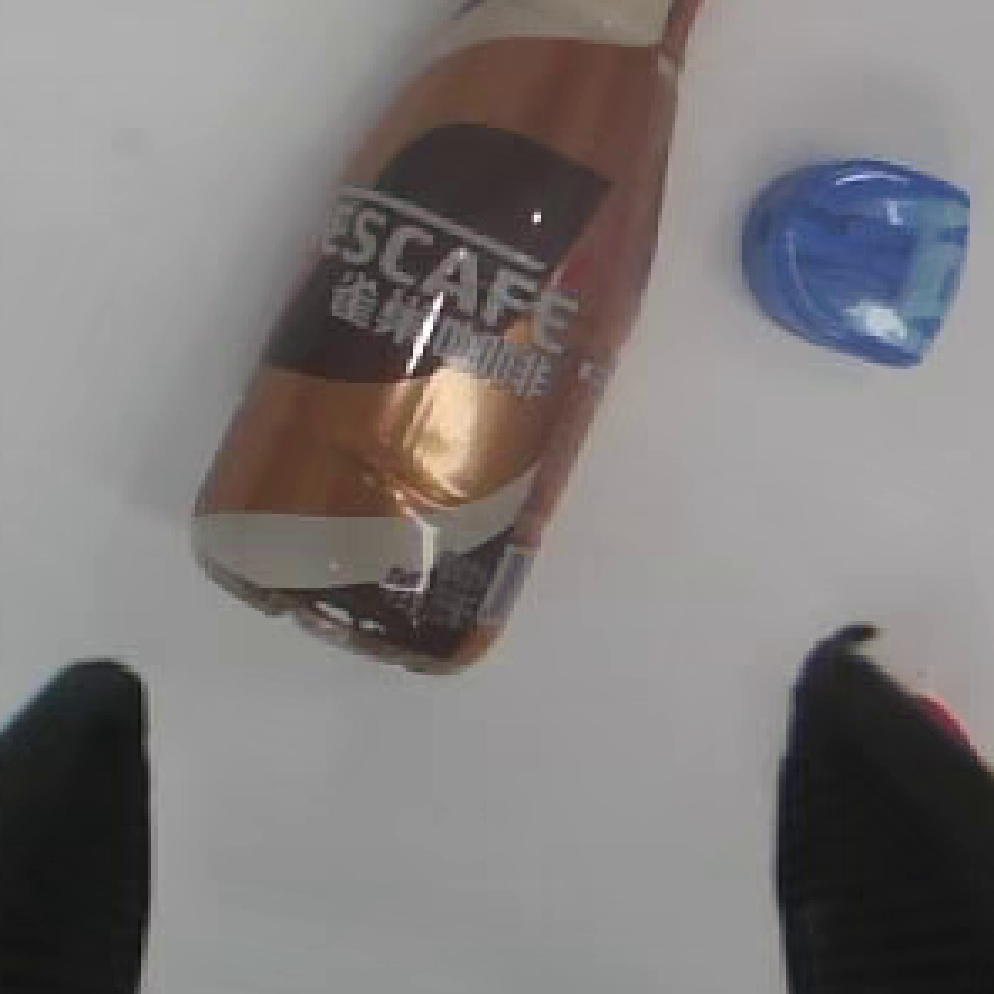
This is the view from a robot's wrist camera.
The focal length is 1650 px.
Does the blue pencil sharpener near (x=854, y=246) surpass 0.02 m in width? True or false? true
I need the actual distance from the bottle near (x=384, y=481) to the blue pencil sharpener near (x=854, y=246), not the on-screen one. 0.108 m
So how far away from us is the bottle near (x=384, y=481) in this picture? Somewhere near 0.259 m.
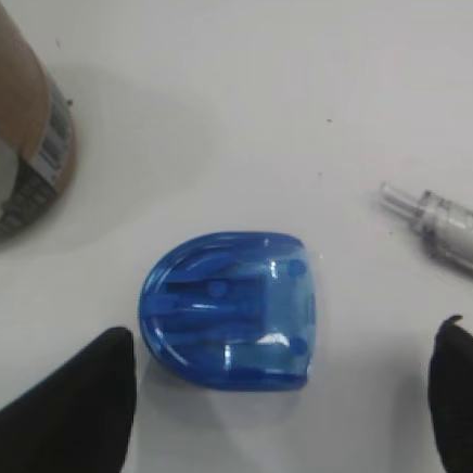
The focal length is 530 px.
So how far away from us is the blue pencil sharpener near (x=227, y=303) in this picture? Somewhere near 0.125 m.
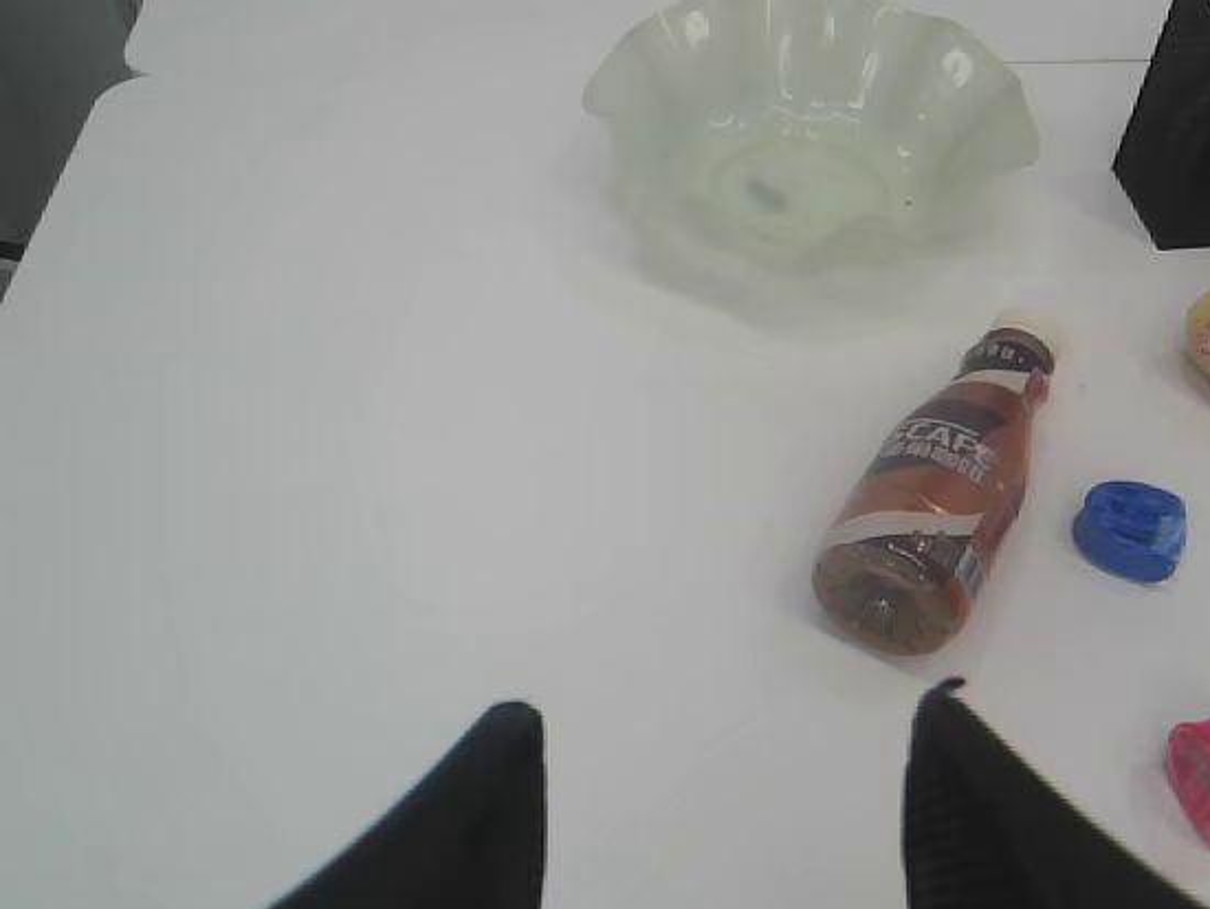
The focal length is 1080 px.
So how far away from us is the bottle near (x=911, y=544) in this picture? Somewhere near 0.365 m.
